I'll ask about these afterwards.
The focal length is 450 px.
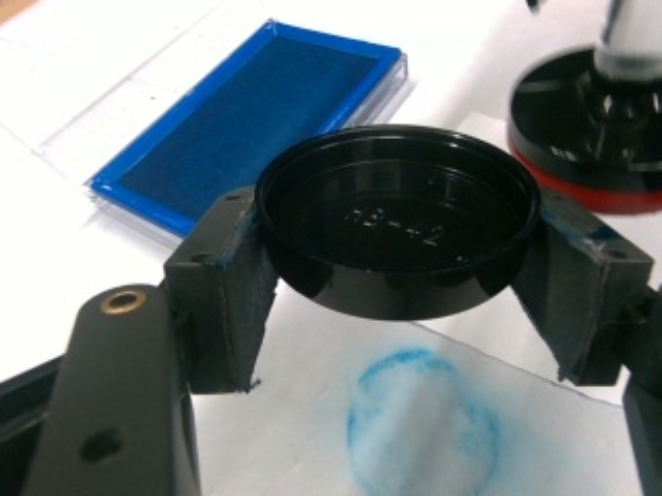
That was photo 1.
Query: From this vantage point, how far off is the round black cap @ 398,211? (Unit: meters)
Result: 0.093 m
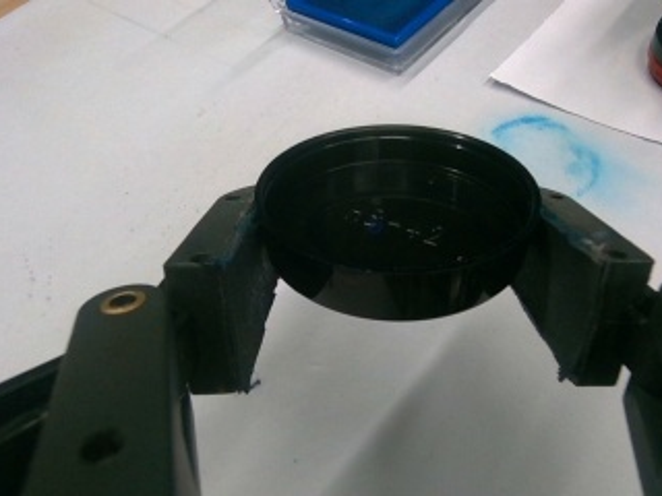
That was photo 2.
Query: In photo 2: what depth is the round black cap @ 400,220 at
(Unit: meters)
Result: 0.095 m
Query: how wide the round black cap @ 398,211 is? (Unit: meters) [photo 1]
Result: 0.046 m
